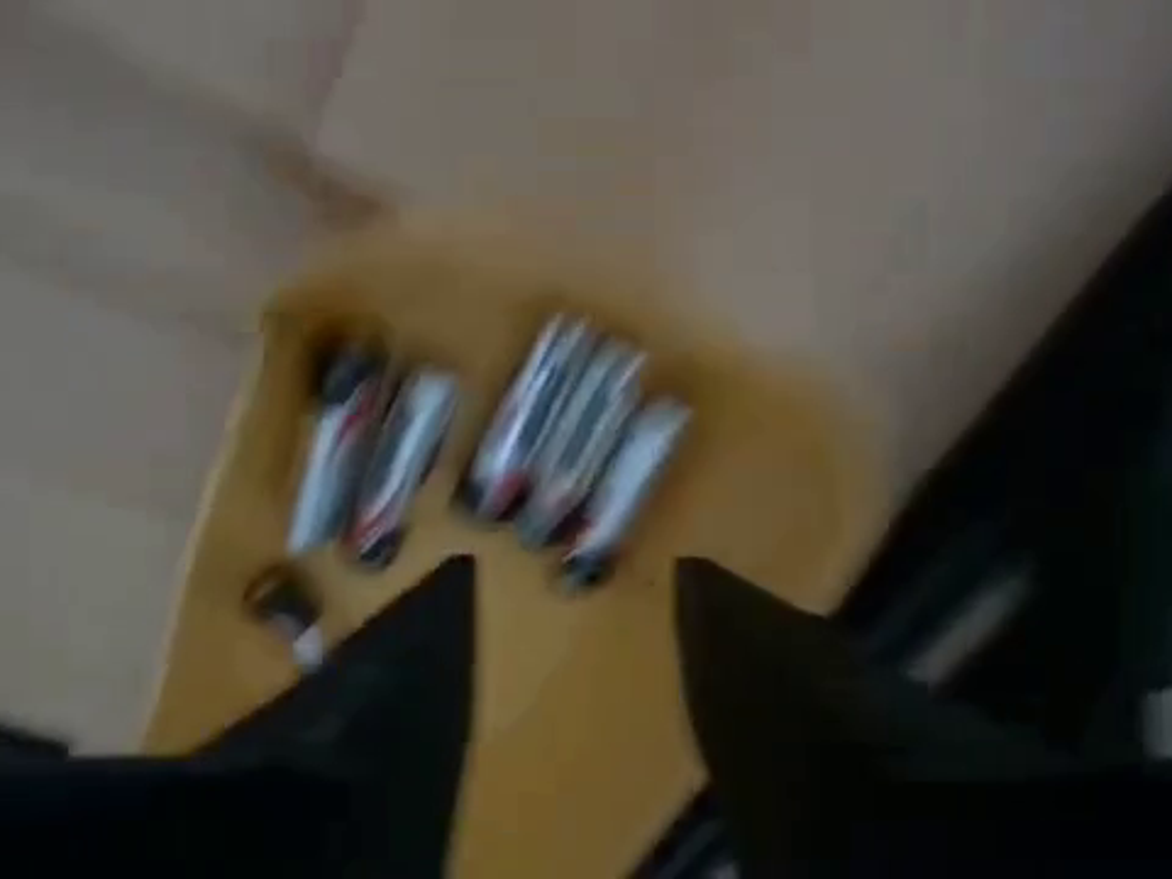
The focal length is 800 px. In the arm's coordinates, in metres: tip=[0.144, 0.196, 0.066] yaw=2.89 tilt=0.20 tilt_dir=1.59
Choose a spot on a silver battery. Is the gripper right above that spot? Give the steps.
Silver battery: at (604, 399)
Going straight down, the gripper lands at: (537, 351)
Gap right in the picture ≈ 0.015 m
Gap up in the picture ≈ -0.010 m
Picture right, in the arm's axes = (cos(yaw), sin(yaw)) = (cos(2.89), sin(2.89)) = (-0.969, 0.249)
Picture up, in the arm's axes = (-sin(yaw), cos(yaw)) = (-0.249, -0.969)
Move = gap right · picture right + gap up · picture up = 0.015 · (-0.969, 0.249) + (-0.010) · (-0.249, -0.969) = (-0.012, 0.013) m
Goal = tip + move = (0.144, 0.196) + (-0.012, 0.013) = (0.132, 0.209) m
Distance to move = √((-0.012)² + 0.013²) = 0.018 m
Lined up (within 0.02 m)? 0.018 < 0.02, so yes
